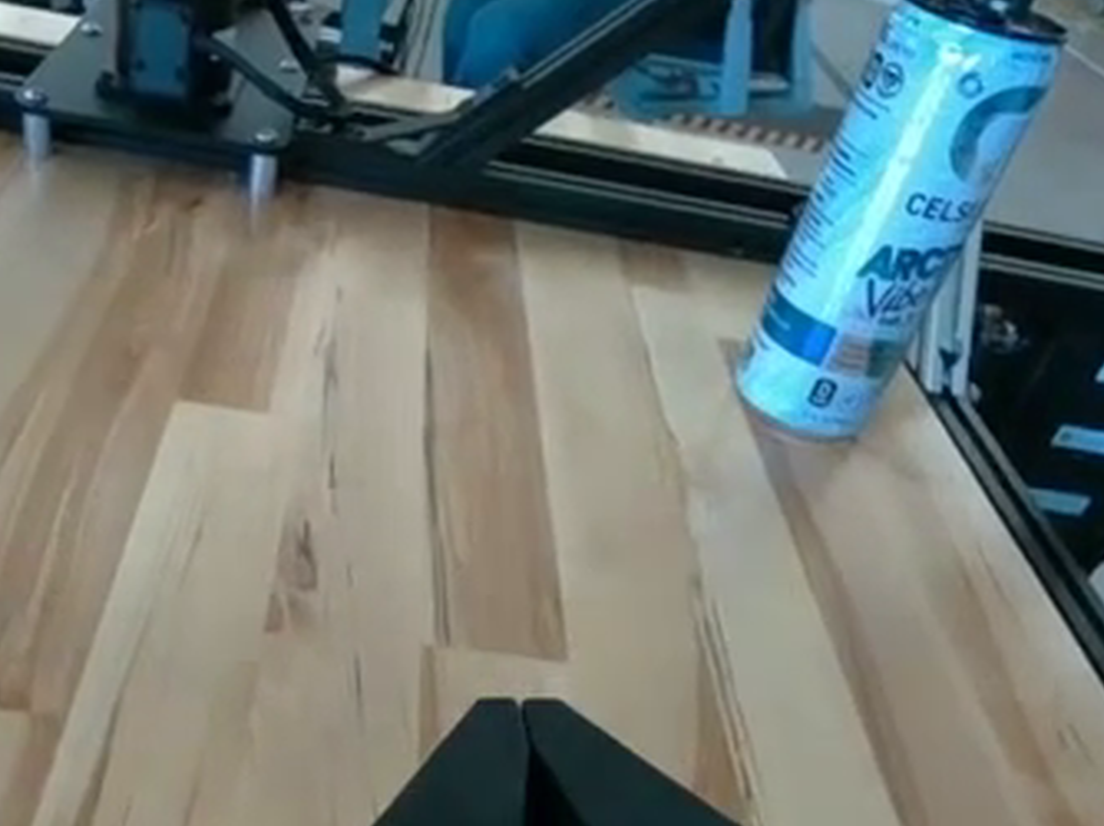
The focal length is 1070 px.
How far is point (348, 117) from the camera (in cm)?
53.9
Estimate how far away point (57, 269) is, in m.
0.428
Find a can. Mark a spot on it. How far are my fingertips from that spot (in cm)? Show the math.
Where the fingertips would meet: at (526, 752), depth ≈ 11.0 cm
Can: at (960, 71), depth ≈ 33.9 cm
Forward = object depth - fingertip depth = 33.9 - 11.0 = 22.9 cm
Right of the fingertips ≈ 16.0 cm
Down from the fingertips ≈ -17.7 cm
Total distance = sqrt(forward^2 + right^2 + down^2) = sqrt(22.9^2 + 16.0^2 + (-17.7)^2) = 33.1 cm
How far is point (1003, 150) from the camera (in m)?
0.358
